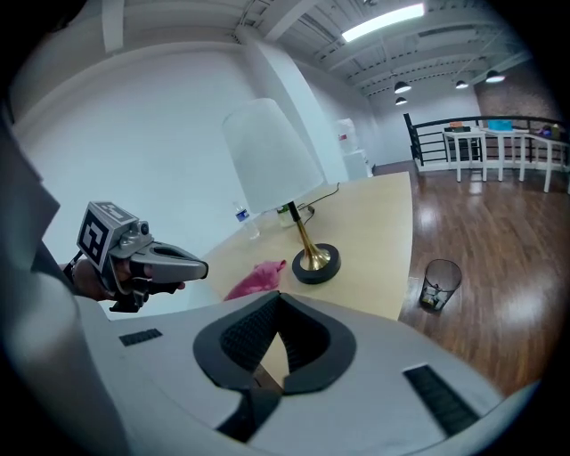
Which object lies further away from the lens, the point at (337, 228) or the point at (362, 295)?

The point at (337, 228).

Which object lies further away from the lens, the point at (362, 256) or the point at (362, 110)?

The point at (362, 110).

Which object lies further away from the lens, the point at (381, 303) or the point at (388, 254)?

The point at (388, 254).

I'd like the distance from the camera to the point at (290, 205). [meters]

0.277 m.

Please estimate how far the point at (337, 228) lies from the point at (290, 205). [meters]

0.255 m.

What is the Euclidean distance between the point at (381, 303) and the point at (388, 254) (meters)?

0.127 m.

